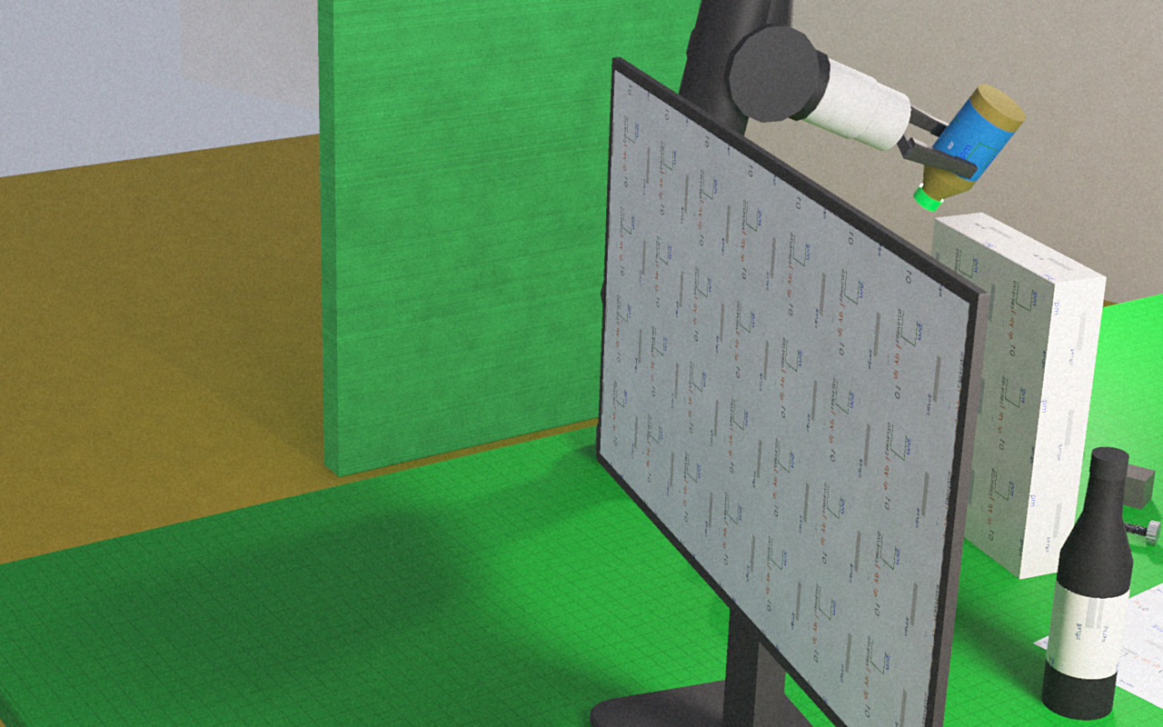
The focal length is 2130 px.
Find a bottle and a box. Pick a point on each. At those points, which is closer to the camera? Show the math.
Bottle: pixel (970, 143), depth: about 221.4 cm
Box: pixel (1026, 388), depth: about 196.9 cm
Compare the depths: 196.9 < 221.4
Closer to the camera: box
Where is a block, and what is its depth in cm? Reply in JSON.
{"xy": [1138, 486], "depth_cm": 216.4}
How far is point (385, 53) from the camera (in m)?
4.06
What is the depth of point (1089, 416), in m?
2.39
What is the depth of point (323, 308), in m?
4.24
